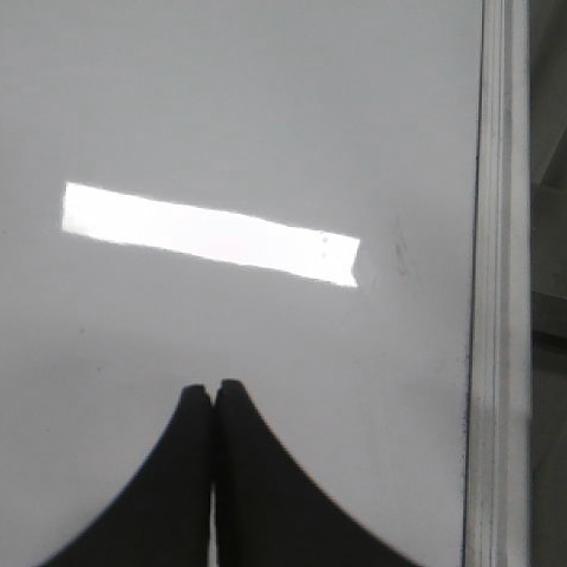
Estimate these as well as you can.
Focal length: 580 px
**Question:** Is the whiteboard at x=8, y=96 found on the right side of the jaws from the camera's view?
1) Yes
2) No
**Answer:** 2

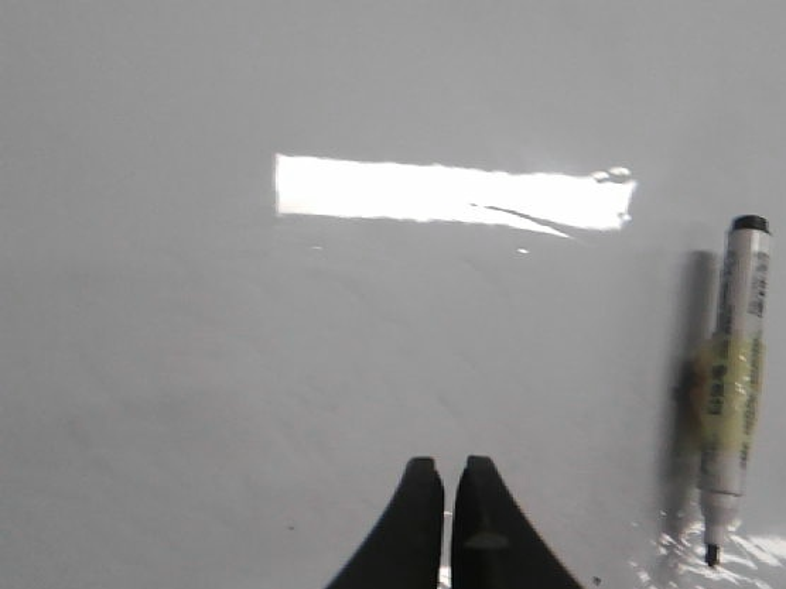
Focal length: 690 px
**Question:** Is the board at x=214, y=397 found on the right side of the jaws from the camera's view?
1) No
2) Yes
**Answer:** 1

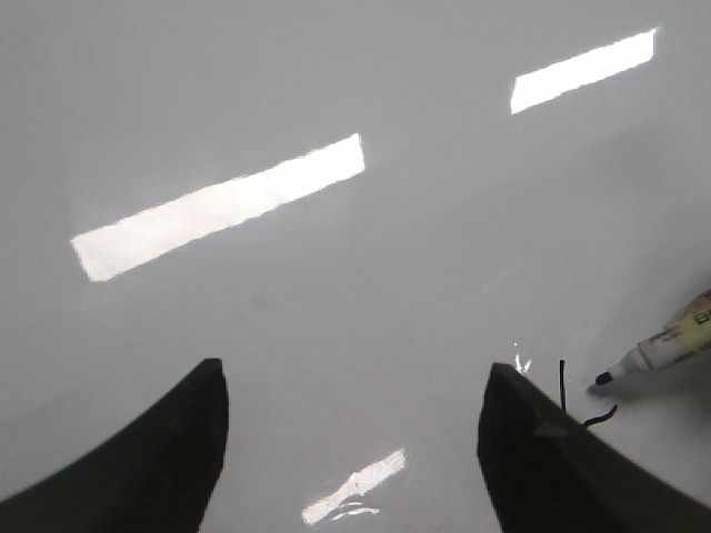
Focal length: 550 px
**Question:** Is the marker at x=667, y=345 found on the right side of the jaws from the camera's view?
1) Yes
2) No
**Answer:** 1

